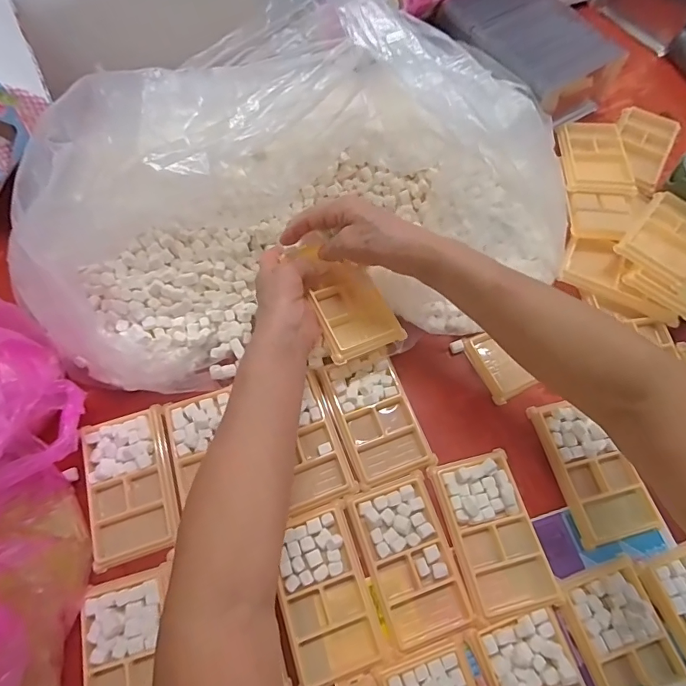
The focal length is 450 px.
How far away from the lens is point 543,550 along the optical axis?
400 mm

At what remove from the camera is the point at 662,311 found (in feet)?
1.580

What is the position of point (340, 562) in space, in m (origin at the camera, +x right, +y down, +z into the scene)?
(-0.002, 0.199, 0.399)

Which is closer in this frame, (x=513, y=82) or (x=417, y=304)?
(x=417, y=304)

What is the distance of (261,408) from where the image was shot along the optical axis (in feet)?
1.092

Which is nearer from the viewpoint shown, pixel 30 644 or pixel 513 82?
pixel 30 644

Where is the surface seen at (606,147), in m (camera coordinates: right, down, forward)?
(0.341, -0.252, 0.576)

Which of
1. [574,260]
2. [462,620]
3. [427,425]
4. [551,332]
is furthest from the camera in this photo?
[574,260]

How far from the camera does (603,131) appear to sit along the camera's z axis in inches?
23.51

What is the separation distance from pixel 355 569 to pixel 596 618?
213mm

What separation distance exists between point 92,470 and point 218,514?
0.720 feet

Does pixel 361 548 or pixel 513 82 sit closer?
pixel 361 548

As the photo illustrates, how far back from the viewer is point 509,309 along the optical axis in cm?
34.8

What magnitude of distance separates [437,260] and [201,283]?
0.271m

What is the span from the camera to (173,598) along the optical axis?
0.267 metres

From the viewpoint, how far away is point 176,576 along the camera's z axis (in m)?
0.274

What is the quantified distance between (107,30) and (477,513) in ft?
2.372

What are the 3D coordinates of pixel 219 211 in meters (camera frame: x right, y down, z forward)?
(-0.143, -0.152, 0.525)

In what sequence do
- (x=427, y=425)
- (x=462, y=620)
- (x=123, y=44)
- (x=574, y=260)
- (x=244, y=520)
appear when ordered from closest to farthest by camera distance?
1. (x=244, y=520)
2. (x=462, y=620)
3. (x=427, y=425)
4. (x=574, y=260)
5. (x=123, y=44)

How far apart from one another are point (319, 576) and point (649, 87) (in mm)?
817

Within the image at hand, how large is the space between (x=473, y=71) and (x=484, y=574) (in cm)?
44.7

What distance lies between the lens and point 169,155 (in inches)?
15.02

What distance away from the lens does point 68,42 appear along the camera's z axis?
0.575 metres
